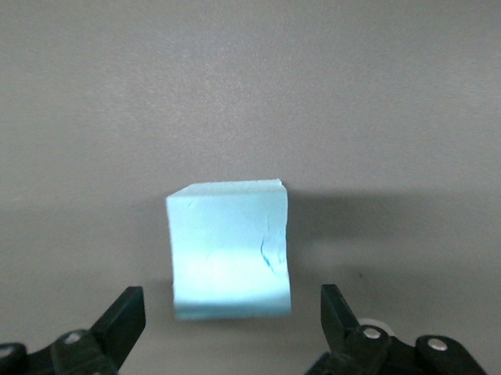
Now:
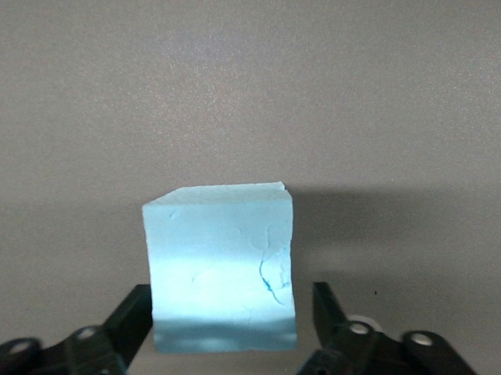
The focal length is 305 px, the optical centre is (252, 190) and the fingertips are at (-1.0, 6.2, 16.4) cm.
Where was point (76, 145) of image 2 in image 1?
[102, 148]
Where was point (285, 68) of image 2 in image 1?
[282, 82]
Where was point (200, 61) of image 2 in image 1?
[209, 76]
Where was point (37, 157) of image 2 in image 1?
[68, 158]
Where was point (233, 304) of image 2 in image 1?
[240, 278]
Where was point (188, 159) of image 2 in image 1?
[199, 160]
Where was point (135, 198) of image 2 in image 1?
[153, 193]
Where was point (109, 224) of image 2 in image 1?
[131, 215]
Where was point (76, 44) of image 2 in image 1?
[103, 60]
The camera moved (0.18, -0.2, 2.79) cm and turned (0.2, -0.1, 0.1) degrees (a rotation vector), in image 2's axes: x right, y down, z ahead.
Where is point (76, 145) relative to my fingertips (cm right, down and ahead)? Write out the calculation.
Match in image 1: (102, 148)
Lens distortion: small
Corrected for the turn = (102, 148) rotated by (-0.2, 0.1, -0.1) degrees = (103, 149)
Disparity in x = 103 - 76 = 27 px
Pixels from centre = 103 - 252 = -149 px
Depth = (focal length * move right - pixels from centre * move ahead) / disparity = (305 * 0.18 - (-149) * 2.79) / 27 = (54.9 - (-415.71)) / 27 = 470.61 / 27 = 17.4 cm
Right of the camera: about -10.2 cm
Down from the camera: about -2.6 cm
From the fingertips = (right, down, depth) - fingertips = (-10.2, -2.6, 17.4) - (-1.0, 6.2, 16.4) = (-9.2, -8.8, 1.0) cm
Is that point where the fingertips would close? no
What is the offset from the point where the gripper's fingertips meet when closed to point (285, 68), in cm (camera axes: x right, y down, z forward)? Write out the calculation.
Match in image 1: (282, 82)
Lens distortion: small
Corrected for the turn = (282, 82) rotated by (-0.2, 0.1, -0.1) degrees = (282, 83)
Disparity in y = 83 - 68 = 15 px
Pixels from centre = 83 - 190 = -107 px
Depth = (focal length * move down - pixels from centre * move ahead) / disparity = (305 * (-0.2) - (-107) * 2.79) / 15 = (-61 - (-298.53)) / 15 = 237.53 / 15 = 15.8 cm
Right of the camera = (x - centre x) * depth / focal length = (285 - 252) * 15.8 / 305 = 1.7 cm
Down from the camera = (y - centre y) * depth / focal length = (68 - 190) * 15.8 / 305 = -6.3 cm
From the fingertips = (right, down, depth) - fingertips = (1.7, -6.3, 15.8) - (-1.0, 6.2, 16.4) = (2.7, -12.5, -0.6) cm
Is that point where the fingertips would close? no
